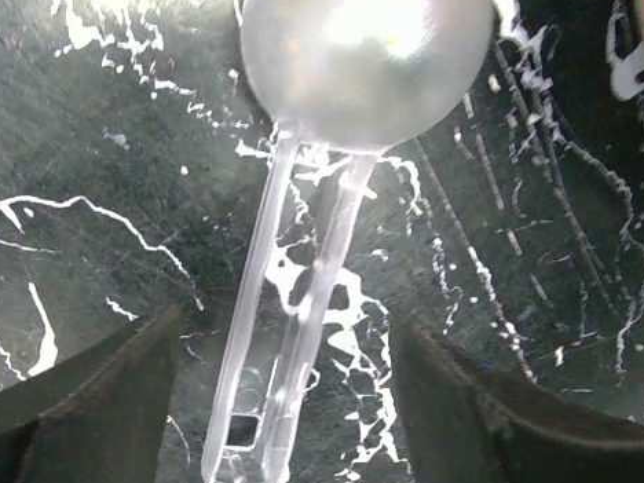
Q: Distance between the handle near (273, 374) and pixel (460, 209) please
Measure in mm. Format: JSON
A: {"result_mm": 85}
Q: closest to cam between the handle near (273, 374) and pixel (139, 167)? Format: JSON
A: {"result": "pixel (139, 167)"}
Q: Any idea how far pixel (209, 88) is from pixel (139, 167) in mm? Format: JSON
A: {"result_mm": 29}
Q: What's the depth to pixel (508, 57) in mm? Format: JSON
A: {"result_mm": 169}
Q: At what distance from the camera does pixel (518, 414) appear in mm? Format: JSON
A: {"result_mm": 79}
